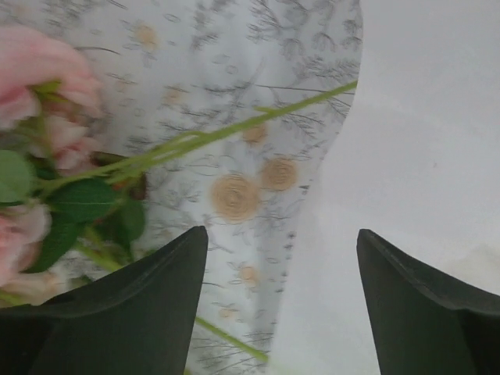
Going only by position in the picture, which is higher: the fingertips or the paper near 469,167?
the paper near 469,167
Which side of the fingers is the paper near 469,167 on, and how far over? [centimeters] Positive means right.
+14.4
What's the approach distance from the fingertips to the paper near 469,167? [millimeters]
100
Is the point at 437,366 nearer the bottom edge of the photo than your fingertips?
yes
